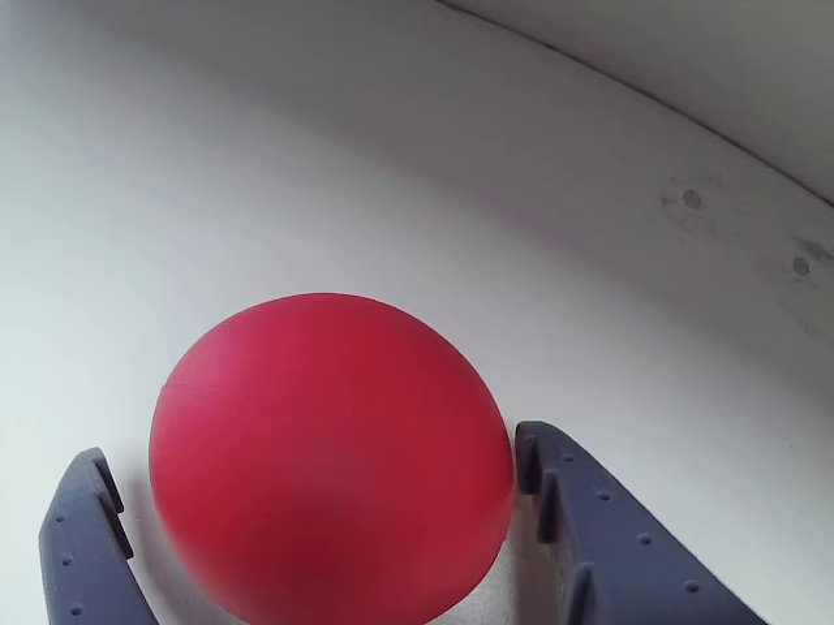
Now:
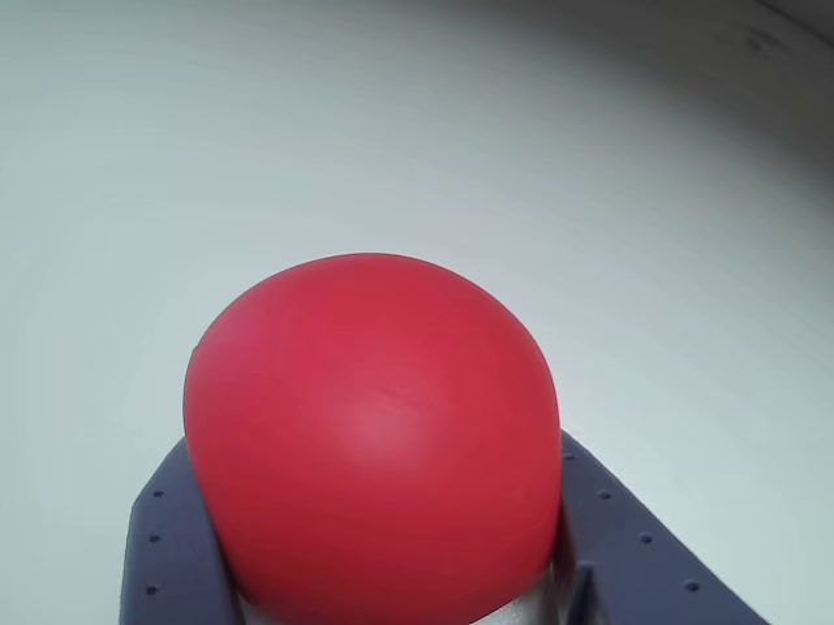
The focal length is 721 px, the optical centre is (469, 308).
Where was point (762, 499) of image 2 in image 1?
out of view
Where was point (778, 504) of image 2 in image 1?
out of view
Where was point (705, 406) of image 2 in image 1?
out of view
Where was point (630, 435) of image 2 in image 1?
out of view
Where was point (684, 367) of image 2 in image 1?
out of view
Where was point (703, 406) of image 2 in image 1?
out of view
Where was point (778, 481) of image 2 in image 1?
out of view
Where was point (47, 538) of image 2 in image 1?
out of view
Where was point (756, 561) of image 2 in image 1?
out of view
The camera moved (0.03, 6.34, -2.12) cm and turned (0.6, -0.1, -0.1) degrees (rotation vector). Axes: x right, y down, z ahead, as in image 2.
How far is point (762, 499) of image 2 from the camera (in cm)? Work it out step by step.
Same point in image 1: out of view, so can't triangulate
Estimated depth ≈ 13.8 cm
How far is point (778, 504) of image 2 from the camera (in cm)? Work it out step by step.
Same point in image 1: out of view, so can't triangulate
Estimated depth ≈ 13.7 cm
